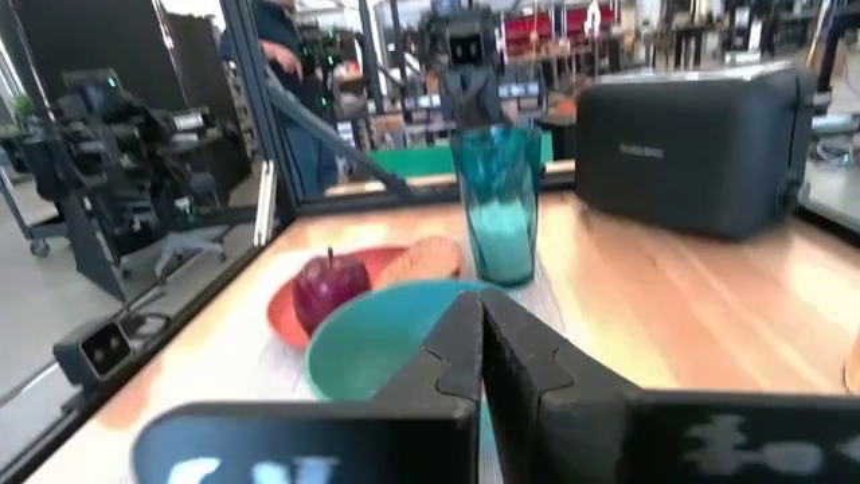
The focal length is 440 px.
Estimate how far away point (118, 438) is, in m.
0.334
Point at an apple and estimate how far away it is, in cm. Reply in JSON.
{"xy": [332, 280], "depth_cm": 36.6}
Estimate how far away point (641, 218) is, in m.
0.563
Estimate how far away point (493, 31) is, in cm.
56.1
